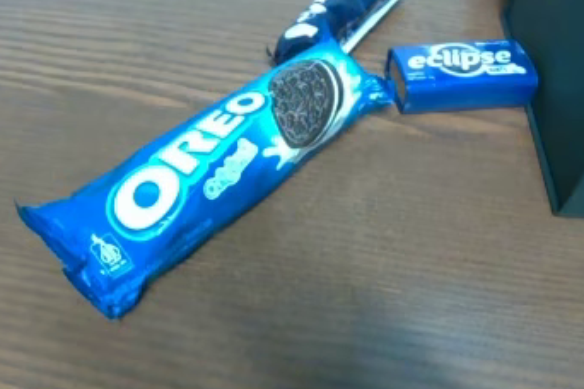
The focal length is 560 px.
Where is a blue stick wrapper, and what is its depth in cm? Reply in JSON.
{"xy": [142, 215], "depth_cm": 21.6}
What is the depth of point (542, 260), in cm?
25.5
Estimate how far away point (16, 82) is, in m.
0.315
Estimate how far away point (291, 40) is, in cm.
30.9
